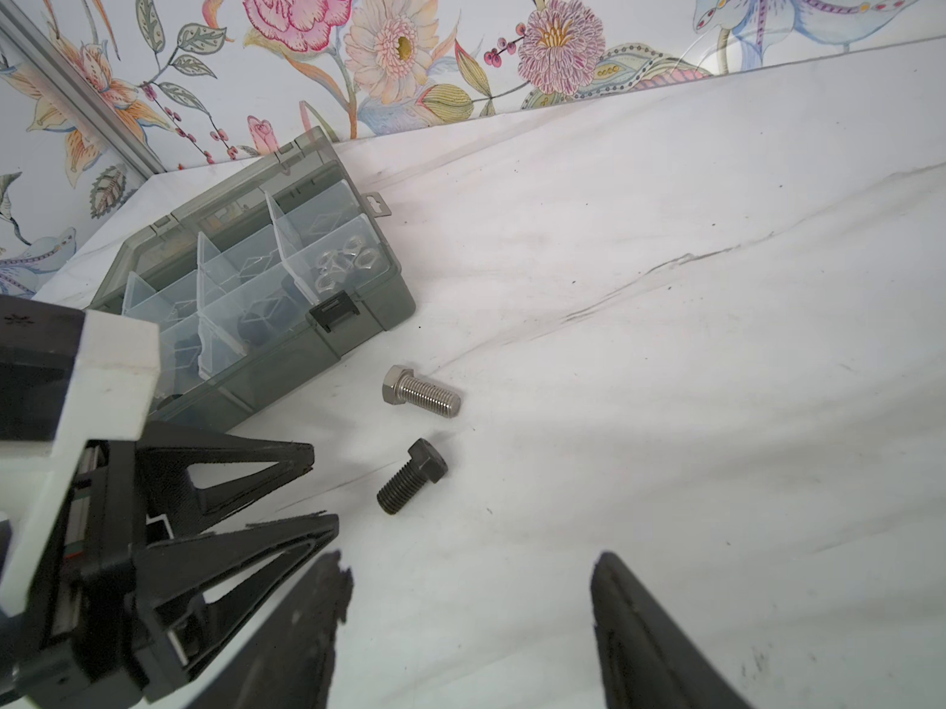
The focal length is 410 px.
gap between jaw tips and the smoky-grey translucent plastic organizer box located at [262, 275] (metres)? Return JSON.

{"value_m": 0.279}

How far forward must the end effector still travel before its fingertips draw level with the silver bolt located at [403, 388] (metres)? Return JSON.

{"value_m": 0.161}

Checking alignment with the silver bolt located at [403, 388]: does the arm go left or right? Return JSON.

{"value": "left"}

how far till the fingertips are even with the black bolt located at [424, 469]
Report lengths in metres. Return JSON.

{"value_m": 0.111}

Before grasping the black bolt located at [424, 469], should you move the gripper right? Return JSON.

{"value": false}

